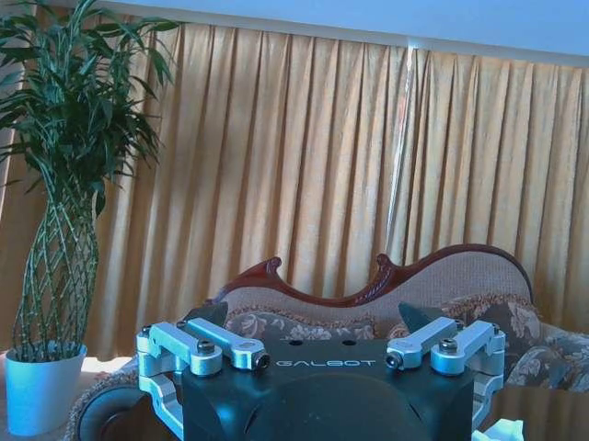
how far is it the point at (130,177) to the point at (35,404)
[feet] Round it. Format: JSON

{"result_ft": 4}

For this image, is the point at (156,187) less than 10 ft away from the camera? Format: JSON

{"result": true}

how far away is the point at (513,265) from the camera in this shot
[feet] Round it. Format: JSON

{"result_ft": 6}

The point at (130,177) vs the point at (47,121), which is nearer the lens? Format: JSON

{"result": "point at (47,121)"}

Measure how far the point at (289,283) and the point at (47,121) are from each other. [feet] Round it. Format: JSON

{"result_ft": 5}

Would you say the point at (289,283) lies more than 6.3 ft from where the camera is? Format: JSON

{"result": true}

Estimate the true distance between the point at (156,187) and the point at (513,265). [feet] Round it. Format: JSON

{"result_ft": 7}

